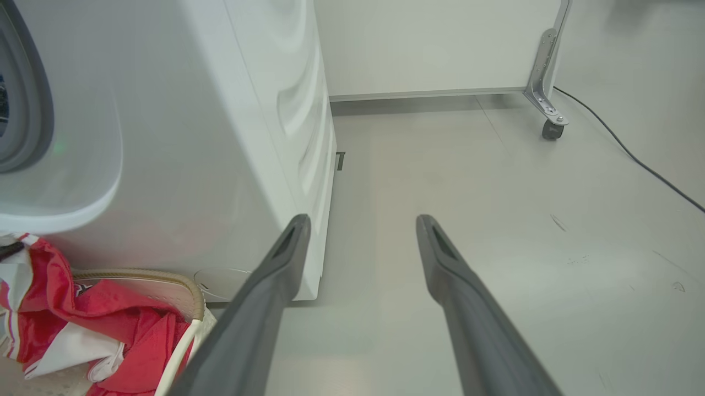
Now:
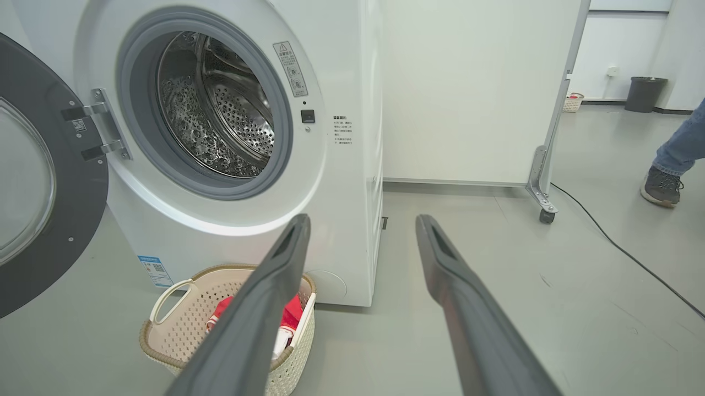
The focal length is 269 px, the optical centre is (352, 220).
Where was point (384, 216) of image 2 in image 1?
[340, 152]
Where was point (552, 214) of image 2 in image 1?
[560, 127]
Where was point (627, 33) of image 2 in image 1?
out of view
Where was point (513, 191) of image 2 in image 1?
[504, 99]
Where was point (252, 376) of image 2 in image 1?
on the gripper
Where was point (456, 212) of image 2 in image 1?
[434, 137]
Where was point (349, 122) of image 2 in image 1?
out of view
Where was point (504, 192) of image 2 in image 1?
[492, 102]
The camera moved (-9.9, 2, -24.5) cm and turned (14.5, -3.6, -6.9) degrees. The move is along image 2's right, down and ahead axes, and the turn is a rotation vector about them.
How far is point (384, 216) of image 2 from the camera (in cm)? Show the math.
Match in image 1: (340, 152)
Lens distortion: small
Corrected for the turn = (340, 152) rotated by (-14.5, 3.6, 6.9) degrees = (361, 221)
Parallax in x = 361 - 384 = -23 px
Pixels from centre = 361 - 352 = 9 px
Depth = (focal length * move right - pixels from centre * move ahead) / parallax = (269 * (-9.9) - 9 * (-24.5)) / (-23) = (-2663.1 - (-220.5)) / (-23) = -2442.6 / (-23) = 106.2 cm
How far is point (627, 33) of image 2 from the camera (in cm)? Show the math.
Match in image 1: out of view, so can't triangulate
Depth ≈ 243.6 cm
